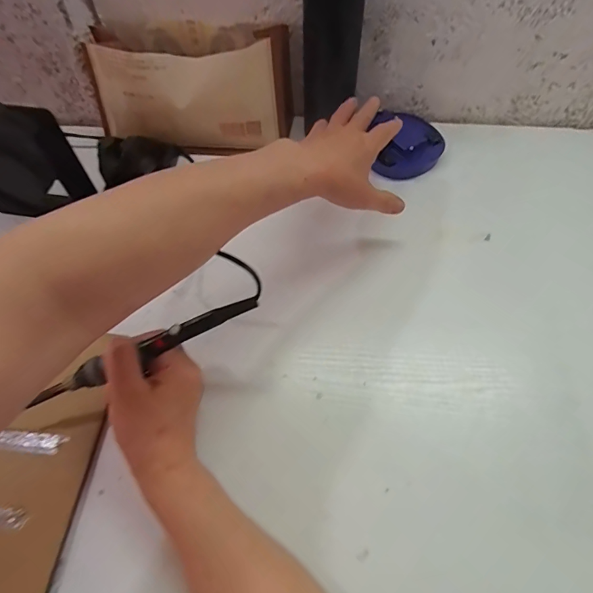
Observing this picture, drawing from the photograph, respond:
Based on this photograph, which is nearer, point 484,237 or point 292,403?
point 292,403

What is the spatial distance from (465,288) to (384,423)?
16.8 centimetres

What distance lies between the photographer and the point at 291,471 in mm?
320

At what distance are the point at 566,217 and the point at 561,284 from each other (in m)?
0.092

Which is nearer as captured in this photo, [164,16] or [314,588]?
[314,588]

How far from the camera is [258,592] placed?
0.237 m

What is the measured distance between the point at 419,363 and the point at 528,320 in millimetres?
128

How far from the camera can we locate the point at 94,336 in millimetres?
233

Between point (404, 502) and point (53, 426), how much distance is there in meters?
0.293

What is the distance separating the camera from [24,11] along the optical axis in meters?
0.455

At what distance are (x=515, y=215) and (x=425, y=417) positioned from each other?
267mm

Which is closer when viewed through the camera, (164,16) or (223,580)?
(223,580)

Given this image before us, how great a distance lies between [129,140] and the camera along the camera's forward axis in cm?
43.1

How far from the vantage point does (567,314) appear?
0.395 meters

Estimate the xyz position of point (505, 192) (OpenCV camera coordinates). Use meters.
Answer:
(0.246, -0.122, 0.469)

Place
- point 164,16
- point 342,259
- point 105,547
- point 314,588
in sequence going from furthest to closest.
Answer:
point 164,16
point 342,259
point 105,547
point 314,588

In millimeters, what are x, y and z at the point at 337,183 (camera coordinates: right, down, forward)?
(33, -91, 322)

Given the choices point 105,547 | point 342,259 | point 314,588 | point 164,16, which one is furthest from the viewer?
point 164,16

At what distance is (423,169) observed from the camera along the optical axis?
0.493 metres

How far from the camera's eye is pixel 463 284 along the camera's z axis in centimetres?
40.9

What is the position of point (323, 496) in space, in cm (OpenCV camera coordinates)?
(2.1, 15.6, 31.1)

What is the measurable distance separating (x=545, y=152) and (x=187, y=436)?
0.527 m

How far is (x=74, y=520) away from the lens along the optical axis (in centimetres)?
30.3
